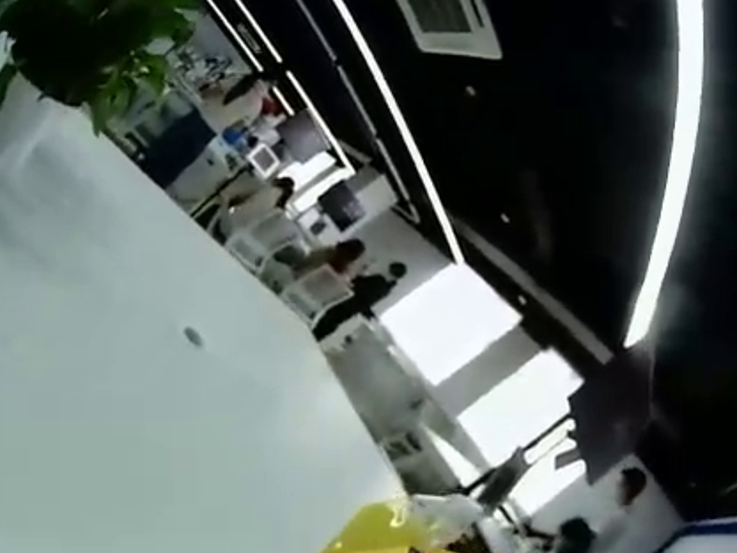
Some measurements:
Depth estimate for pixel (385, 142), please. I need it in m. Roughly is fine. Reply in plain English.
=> Looking through the camera, pixel (385, 142) is about 5.8 m away.
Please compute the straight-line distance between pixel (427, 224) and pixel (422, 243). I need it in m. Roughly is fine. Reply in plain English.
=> Measured point to point, pixel (427, 224) and pixel (422, 243) are 0.4 m apart.
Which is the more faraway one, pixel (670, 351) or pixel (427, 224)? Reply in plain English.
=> Of pixel (670, 351) and pixel (427, 224), the more distant from the viewpoint is pixel (427, 224).
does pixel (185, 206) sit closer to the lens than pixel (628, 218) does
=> No
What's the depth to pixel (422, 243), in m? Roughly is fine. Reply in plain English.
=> Pixel (422, 243) is at a depth of 6.9 m.
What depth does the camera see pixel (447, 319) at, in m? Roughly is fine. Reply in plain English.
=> The distance between the lens and pixel (447, 319) is 5.8 m.
